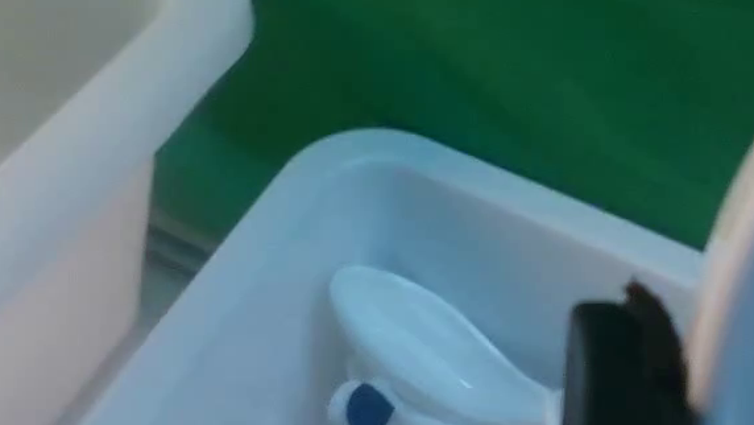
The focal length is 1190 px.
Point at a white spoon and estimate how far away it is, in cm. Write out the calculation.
Location: (417, 339)
Edges: (404, 398), (469, 321)
Size in the image = sqrt((469 - 404)**2 + (398 - 321)**2) = 101 px
Actual size ~ 2.8 cm
Distance from the camera = focal length * actual size / size in the image = 1190 * 2.8 / 101 = 33.0 cm
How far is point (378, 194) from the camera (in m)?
0.348
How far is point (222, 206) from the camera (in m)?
0.431
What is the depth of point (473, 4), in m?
0.325
